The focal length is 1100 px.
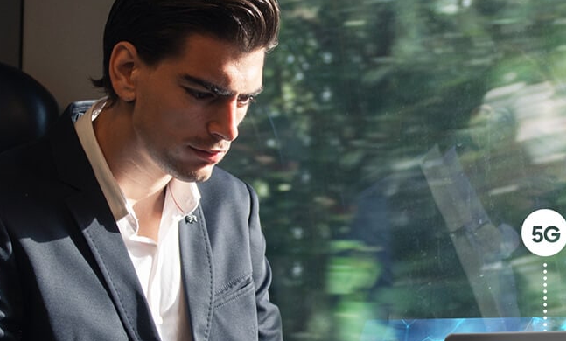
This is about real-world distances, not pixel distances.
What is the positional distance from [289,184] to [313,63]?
0.24 meters

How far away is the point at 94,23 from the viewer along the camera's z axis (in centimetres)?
241

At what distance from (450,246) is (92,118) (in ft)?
2.15

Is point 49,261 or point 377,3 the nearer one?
point 49,261

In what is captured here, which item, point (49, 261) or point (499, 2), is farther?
point (499, 2)

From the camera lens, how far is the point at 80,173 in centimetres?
162

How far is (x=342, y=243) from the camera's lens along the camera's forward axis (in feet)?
6.79

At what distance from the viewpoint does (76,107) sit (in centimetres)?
174

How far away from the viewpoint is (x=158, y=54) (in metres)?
1.69

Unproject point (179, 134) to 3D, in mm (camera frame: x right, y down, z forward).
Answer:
(-157, -55, 1670)

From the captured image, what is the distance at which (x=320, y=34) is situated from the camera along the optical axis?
7.09ft

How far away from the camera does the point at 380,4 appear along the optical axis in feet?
6.82

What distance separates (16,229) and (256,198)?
57cm

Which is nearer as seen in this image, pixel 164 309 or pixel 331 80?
pixel 164 309

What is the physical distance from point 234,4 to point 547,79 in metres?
0.56

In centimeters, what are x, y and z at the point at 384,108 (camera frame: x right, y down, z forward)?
(19, -11, 204)

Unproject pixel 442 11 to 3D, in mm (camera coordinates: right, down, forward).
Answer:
(284, -283, 1985)

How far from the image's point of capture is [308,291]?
2.12m

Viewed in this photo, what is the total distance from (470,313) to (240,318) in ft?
1.34

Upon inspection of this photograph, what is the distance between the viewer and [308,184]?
2139 millimetres

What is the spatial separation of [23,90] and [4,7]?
0.61 m
